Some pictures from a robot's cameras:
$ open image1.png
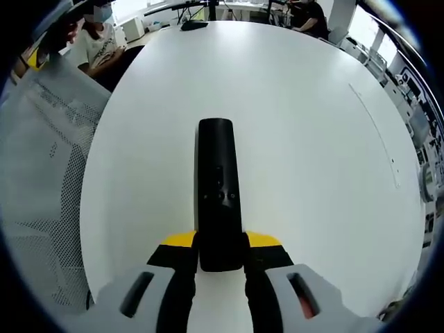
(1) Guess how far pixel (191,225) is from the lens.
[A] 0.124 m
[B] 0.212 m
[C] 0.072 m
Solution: [A]
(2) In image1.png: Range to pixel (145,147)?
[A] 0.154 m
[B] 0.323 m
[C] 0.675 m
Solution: [A]
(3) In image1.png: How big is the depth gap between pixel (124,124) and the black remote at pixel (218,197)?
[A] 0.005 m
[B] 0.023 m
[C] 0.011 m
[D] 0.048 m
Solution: [D]
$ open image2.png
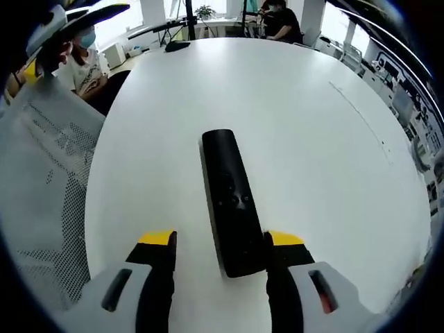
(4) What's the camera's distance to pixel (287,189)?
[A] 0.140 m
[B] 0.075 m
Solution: [A]
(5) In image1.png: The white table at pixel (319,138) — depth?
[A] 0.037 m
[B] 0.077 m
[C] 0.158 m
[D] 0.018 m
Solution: [C]
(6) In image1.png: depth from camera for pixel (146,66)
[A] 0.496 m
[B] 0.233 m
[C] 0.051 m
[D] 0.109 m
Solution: [B]
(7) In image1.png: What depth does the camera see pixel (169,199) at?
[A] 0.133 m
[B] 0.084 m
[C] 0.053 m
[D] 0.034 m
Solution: [A]
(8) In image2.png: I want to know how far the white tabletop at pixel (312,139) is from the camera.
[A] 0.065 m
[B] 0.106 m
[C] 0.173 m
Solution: [C]
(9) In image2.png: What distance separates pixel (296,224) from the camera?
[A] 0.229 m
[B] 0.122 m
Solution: [B]
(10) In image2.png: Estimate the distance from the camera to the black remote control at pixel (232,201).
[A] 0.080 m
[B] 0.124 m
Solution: [B]
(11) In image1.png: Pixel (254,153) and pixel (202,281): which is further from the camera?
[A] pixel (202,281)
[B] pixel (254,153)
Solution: [B]
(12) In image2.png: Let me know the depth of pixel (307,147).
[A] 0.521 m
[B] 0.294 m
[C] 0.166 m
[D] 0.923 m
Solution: [C]
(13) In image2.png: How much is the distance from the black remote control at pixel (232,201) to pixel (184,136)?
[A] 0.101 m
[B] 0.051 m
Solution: [A]
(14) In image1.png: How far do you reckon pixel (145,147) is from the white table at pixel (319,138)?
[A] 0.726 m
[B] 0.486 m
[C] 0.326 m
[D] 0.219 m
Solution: [D]
